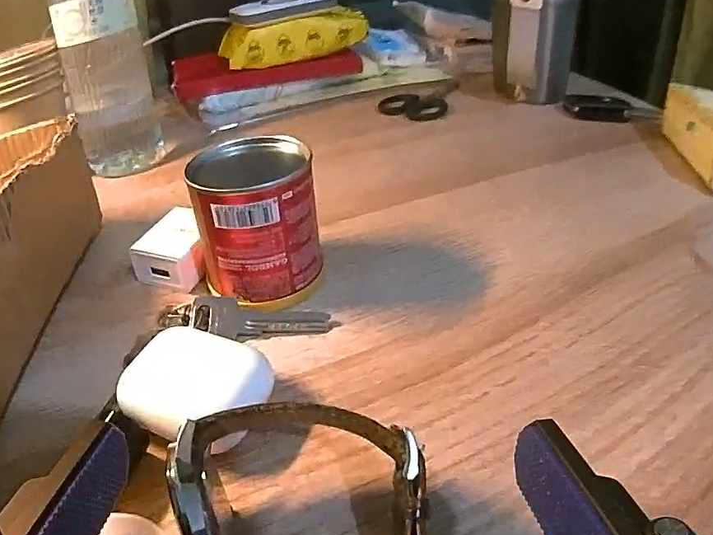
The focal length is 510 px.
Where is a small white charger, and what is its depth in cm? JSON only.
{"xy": [165, 256], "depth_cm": 23.2}
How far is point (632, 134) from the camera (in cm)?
36.3
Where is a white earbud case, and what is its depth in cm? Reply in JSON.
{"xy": [198, 384], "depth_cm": 16.4}
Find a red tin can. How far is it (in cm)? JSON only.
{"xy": [259, 227], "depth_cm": 19.9}
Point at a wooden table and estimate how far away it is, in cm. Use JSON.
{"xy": [617, 269], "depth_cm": 22.7}
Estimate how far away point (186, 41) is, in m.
0.56
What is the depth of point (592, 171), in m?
0.31
